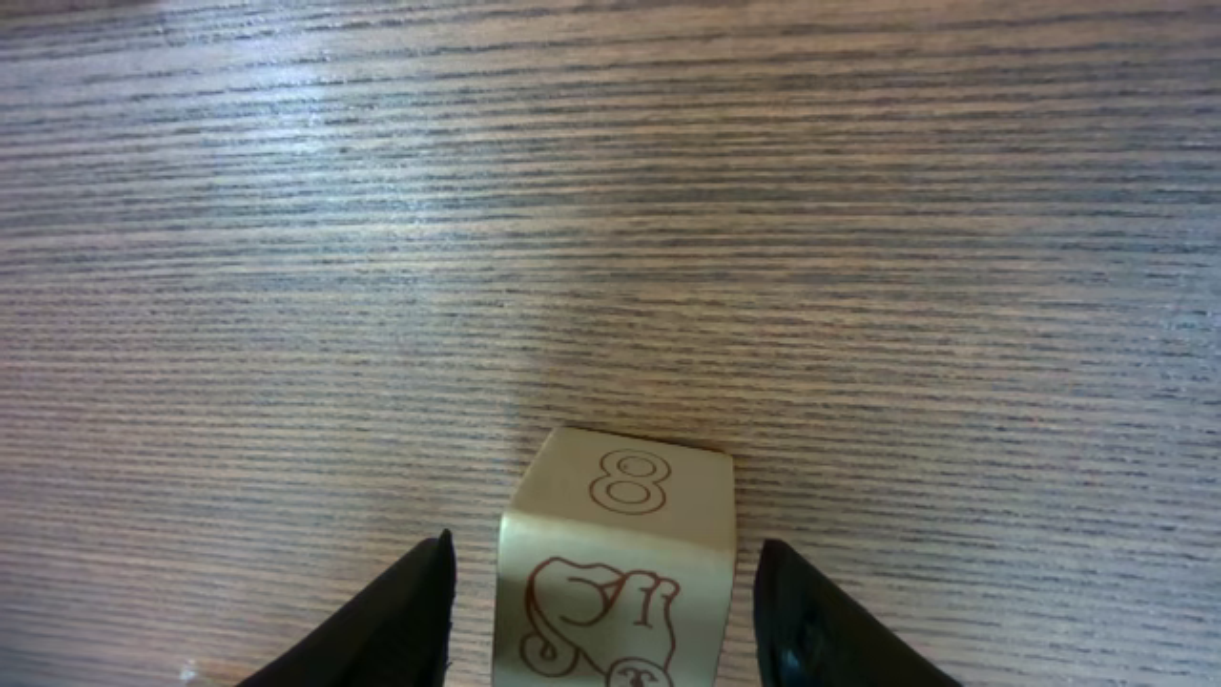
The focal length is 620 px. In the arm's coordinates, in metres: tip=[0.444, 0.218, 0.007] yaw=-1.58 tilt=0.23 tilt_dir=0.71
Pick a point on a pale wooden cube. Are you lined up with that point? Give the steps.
Pale wooden cube: at (615, 571)
Spot straight below the gripper: (603, 569)
Offset right in the image ≈ 0.005 m
Offset up in the image ≈ 0.011 m
Image right, in the arm's axes = (cos(yaw), sin(yaw)) = (cos(-1.58), sin(-1.58)) = (-0.009, -1.000)
Image up, in the arm's axes = (-sin(yaw), cos(yaw)) = (1.000, -0.009)
Move = offset right × image right + offset up × image up = 0.005 × (-0.009, -1.000) + 0.011 × (1.000, -0.009) = (0.011, -0.005) m
New position = tip + move = (0.444, 0.218) + (0.011, -0.005) = (0.455, 0.213) m
Distance to move = √(0.011² + (-0.005)²) = 0.012 m
Lined up (within 0.02 m)? 0.012 < 0.02, so yes
